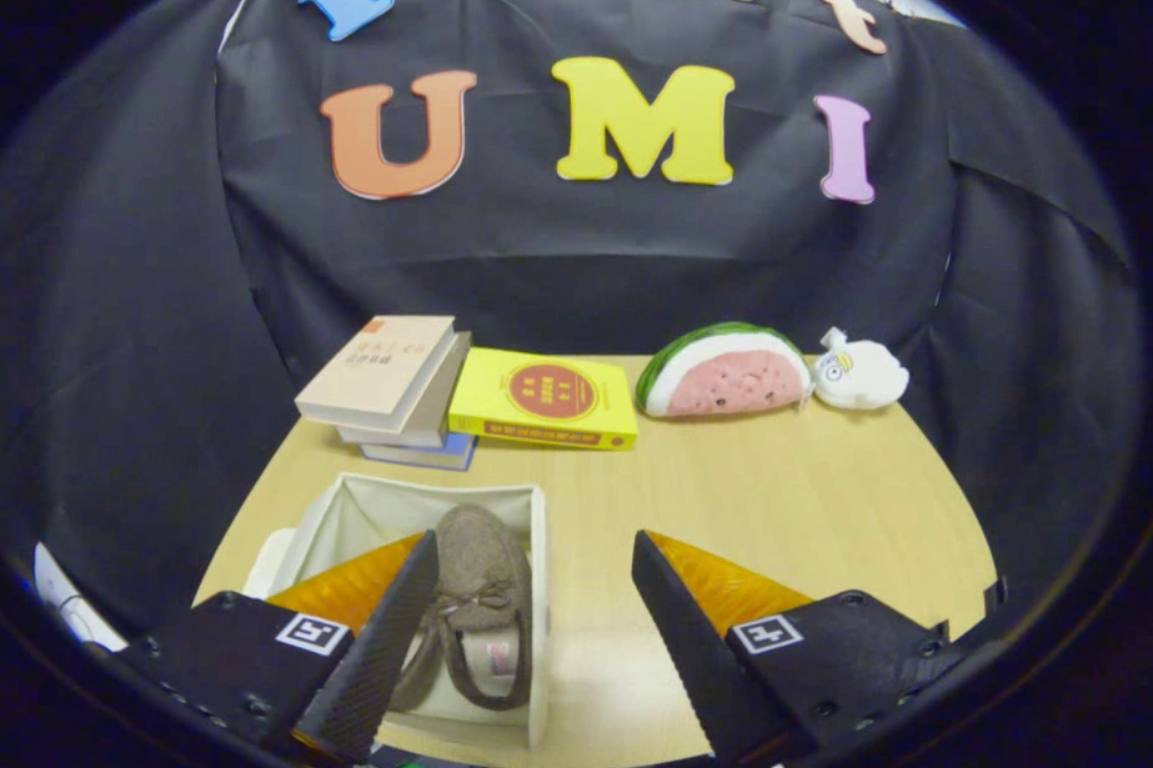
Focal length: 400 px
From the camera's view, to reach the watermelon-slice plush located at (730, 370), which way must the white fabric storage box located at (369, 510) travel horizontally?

Right

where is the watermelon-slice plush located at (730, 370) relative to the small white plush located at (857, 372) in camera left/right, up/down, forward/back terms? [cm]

Left 27.3 cm, up 0.8 cm, forward 0.8 cm

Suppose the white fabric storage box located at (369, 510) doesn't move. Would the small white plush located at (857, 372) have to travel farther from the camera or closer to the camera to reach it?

Closer

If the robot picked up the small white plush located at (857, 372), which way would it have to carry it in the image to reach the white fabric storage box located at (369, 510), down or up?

Down

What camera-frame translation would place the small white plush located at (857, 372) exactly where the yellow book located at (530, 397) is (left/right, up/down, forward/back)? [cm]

Left 57.3 cm, down 3.6 cm, forward 1.2 cm

